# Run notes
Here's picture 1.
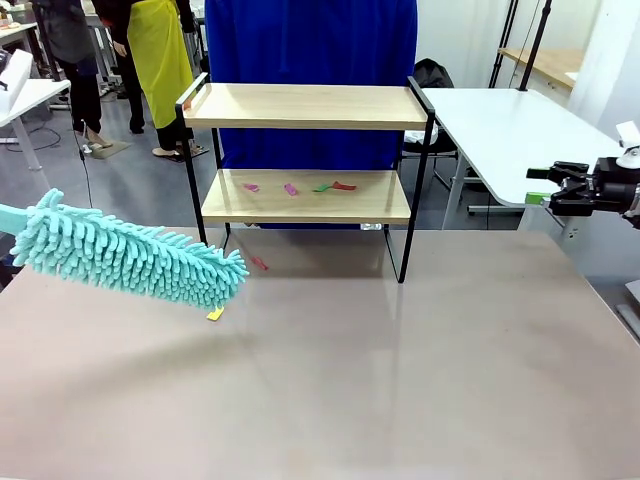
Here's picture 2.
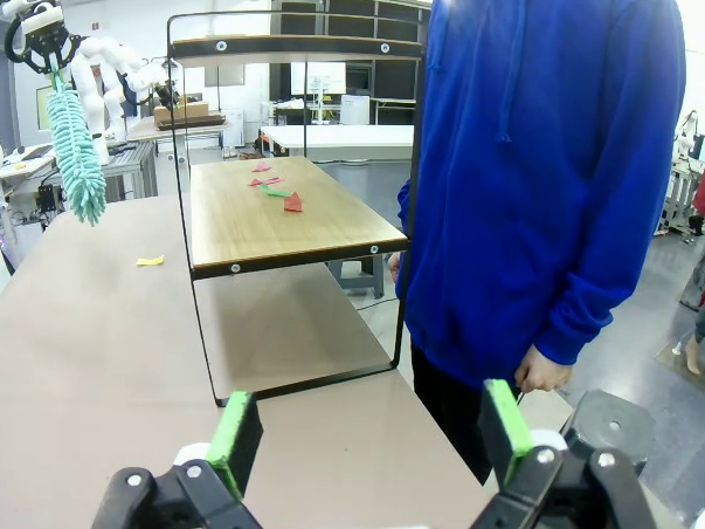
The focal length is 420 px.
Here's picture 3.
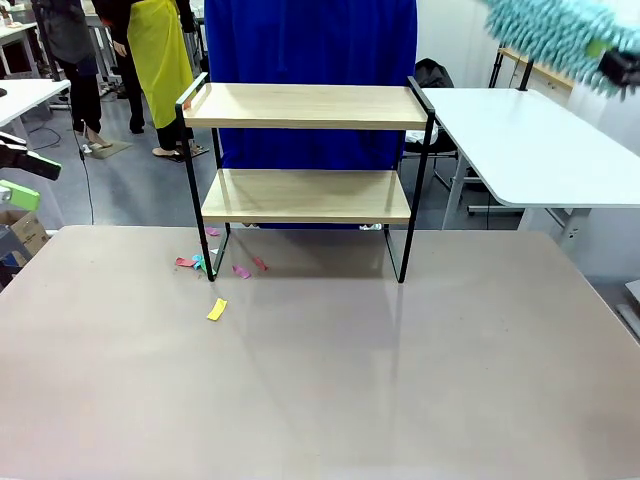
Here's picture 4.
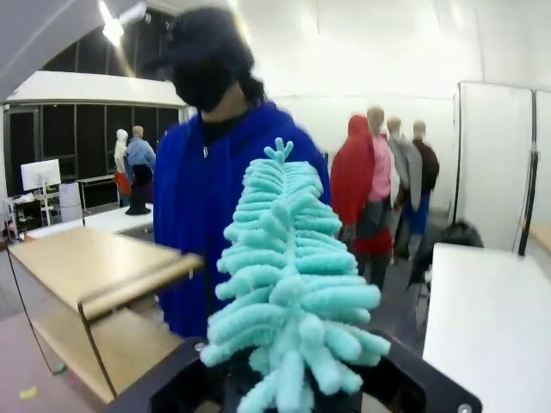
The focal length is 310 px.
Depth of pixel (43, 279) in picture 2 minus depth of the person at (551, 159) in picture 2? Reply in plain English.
24.2 centimeters.
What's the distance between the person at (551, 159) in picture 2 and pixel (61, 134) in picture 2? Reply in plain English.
I get 71.9 centimeters.
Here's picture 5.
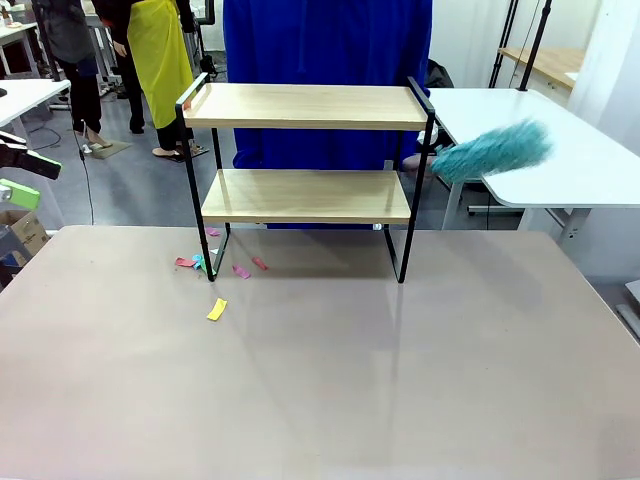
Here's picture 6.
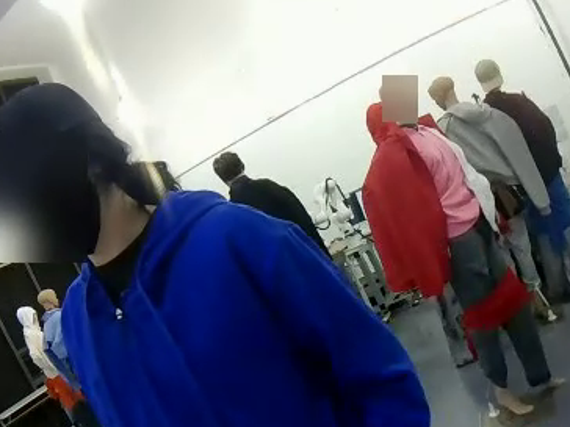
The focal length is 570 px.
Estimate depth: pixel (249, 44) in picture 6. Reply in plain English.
That's 610.7 centimeters.
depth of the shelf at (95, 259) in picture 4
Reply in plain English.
The camera is 42.7 centimeters from the shelf at (95, 259) in picture 4.
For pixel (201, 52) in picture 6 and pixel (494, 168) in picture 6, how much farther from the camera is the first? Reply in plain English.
329.1 centimeters.
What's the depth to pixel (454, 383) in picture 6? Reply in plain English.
It's roughly 305.6 centimeters from the lens.
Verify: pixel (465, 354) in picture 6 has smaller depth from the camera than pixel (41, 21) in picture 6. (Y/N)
Y.
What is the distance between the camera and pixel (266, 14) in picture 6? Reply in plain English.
Depth: 597.3 centimeters.
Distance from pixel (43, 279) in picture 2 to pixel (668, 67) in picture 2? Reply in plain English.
Best guess: 94.3 centimeters.
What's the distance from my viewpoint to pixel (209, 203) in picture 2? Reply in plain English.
Looks like 48.9 centimeters.
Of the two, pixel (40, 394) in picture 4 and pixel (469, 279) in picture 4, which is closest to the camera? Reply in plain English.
Pretty sure it's pixel (40, 394) in picture 4.
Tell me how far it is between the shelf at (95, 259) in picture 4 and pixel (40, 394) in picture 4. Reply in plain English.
Looks like 42.7 centimeters.
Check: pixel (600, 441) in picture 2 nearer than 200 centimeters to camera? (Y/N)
Y.
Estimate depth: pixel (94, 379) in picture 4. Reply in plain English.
Looks like 38.7 centimeters.
